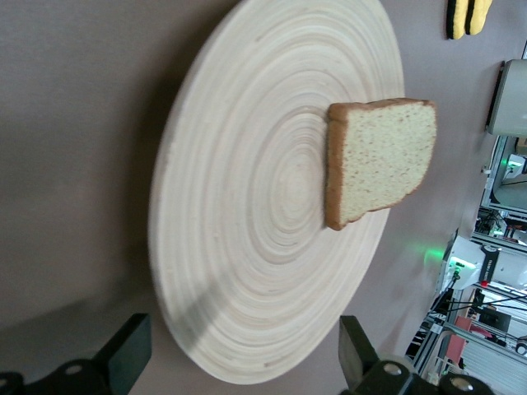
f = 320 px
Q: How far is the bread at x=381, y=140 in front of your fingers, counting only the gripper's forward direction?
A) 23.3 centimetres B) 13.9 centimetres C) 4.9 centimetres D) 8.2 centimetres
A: B
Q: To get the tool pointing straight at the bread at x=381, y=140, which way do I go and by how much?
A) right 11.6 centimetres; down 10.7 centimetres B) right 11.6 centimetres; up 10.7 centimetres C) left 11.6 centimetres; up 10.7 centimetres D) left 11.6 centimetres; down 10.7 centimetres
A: B
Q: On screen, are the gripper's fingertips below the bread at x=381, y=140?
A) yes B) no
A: A
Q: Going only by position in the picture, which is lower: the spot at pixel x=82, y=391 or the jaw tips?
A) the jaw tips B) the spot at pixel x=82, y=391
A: B
